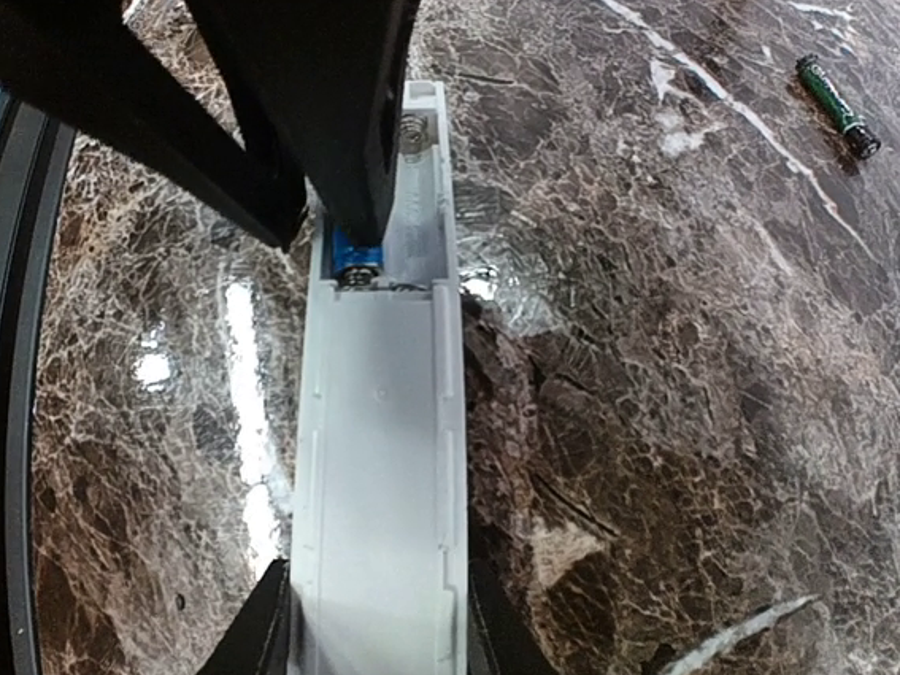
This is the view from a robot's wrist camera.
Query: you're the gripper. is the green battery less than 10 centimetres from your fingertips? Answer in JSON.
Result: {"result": false}
